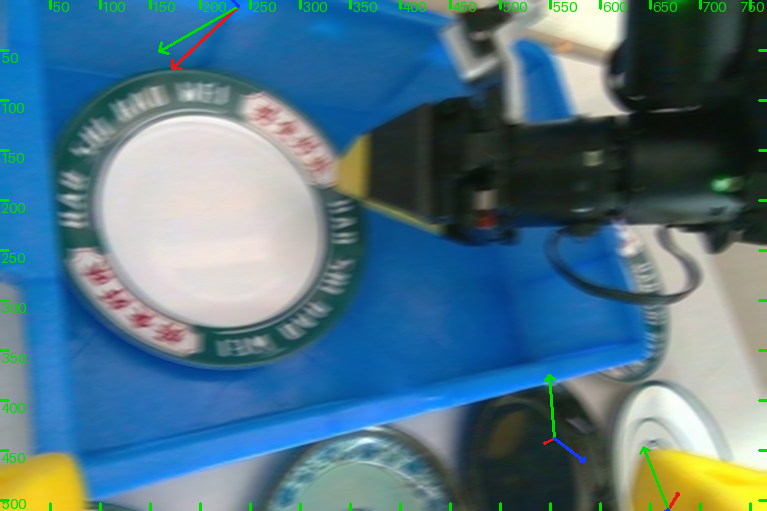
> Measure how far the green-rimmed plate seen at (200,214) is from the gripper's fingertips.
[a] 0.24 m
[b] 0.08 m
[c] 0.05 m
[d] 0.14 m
a
